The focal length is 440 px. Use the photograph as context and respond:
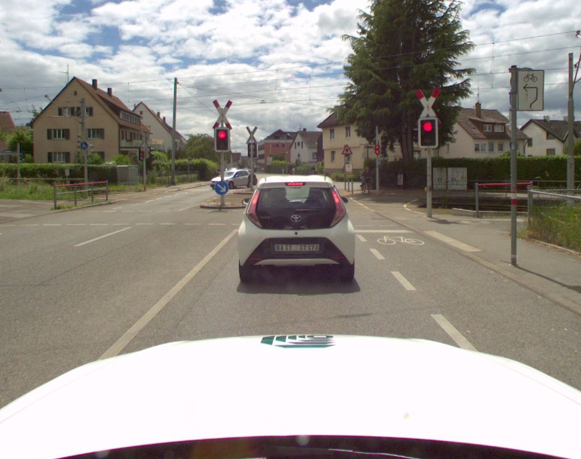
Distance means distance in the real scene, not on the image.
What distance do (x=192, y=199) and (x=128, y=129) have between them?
3947 centimetres

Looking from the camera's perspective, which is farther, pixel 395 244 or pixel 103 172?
pixel 103 172

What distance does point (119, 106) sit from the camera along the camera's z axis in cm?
5754

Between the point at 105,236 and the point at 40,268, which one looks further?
the point at 105,236

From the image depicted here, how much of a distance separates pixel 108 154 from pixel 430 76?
4214cm

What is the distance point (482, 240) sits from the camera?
937cm

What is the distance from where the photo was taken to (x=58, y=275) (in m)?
6.70

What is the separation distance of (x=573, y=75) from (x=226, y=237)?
64.7 ft

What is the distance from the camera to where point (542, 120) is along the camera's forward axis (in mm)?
68294

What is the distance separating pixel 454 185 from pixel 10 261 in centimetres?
2437

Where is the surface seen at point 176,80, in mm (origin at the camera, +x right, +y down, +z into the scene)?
(-10667, -13797, 39975)

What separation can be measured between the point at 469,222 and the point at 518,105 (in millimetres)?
6824

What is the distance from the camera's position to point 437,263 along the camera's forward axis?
7.45 meters

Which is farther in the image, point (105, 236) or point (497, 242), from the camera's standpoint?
point (105, 236)

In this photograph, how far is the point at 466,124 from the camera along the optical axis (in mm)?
58291

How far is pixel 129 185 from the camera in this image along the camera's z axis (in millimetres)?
34666

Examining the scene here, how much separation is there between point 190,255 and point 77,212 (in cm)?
1079

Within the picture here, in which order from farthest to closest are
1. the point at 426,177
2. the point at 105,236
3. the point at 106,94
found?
1. the point at 106,94
2. the point at 426,177
3. the point at 105,236

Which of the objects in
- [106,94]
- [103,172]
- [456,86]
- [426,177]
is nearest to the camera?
[456,86]

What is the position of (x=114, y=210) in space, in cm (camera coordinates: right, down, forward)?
(-706, -83, 1785)

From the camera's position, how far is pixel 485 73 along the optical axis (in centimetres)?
1684

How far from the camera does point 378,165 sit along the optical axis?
25.6 m

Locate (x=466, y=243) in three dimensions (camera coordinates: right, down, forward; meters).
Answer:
(3.60, 0.24, 9.16)
